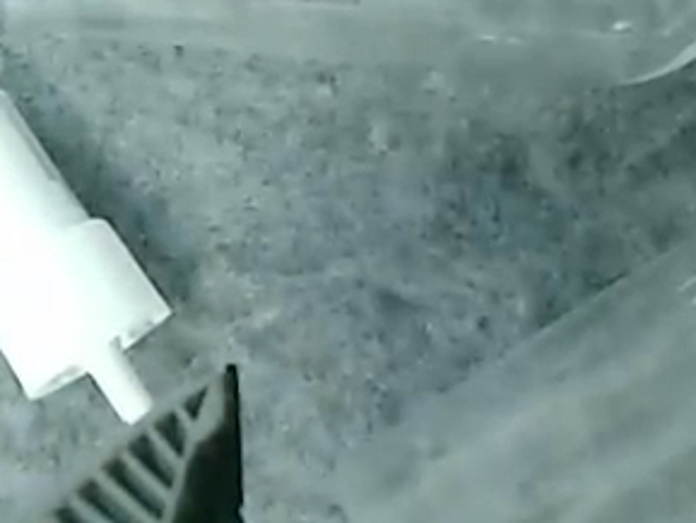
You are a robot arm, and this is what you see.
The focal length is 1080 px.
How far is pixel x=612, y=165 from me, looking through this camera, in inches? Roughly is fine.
~6 in

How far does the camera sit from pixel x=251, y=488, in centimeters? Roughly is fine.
~17 cm

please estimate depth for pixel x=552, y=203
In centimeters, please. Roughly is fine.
~16 cm

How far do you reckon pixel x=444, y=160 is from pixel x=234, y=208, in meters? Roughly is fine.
~0.03 m

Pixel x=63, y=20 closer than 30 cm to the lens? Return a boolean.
True

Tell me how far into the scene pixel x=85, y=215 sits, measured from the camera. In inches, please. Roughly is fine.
~6 in

